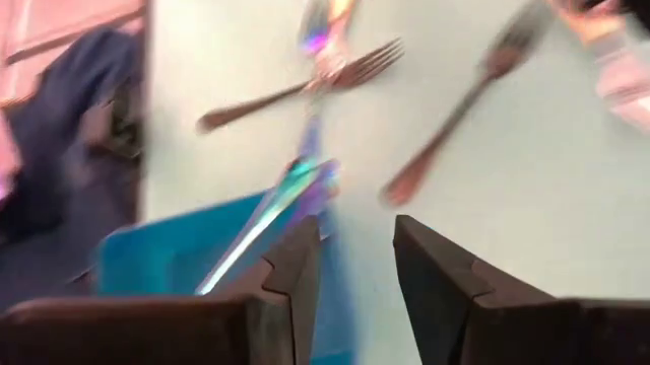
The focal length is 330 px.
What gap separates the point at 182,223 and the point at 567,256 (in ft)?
0.918

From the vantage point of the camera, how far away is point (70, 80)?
1.231 ft

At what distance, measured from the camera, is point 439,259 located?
75 mm

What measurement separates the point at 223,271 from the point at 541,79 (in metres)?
0.293

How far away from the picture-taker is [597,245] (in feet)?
0.737

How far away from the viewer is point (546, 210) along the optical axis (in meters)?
0.239

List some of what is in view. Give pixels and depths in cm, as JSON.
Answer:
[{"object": "blue tray", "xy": [173, 253], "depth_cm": 30.3}]

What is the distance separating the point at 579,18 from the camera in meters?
0.272

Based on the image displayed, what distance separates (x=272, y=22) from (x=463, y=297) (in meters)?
0.367

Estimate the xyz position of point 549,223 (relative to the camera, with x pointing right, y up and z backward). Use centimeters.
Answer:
(16.4, -3.1, -23.6)

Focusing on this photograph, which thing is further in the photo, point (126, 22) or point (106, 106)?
point (126, 22)

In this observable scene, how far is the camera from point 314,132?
308mm

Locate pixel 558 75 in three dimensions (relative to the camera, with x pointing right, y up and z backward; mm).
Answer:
(191, 86, -265)

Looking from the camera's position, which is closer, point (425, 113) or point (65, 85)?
point (425, 113)

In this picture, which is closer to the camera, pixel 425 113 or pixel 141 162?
pixel 425 113

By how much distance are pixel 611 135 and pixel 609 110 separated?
21 mm

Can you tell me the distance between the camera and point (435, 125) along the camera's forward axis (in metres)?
0.280

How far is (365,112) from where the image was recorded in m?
0.301
